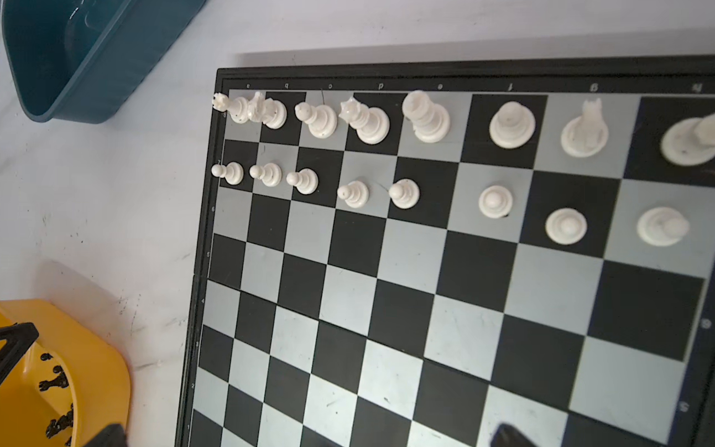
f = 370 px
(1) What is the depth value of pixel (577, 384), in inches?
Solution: 8
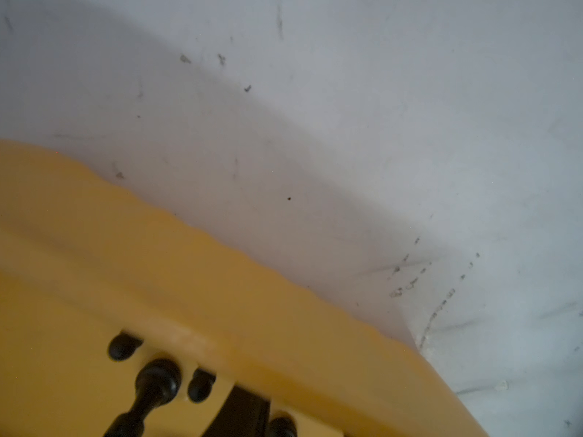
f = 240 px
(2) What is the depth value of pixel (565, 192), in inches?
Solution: 4
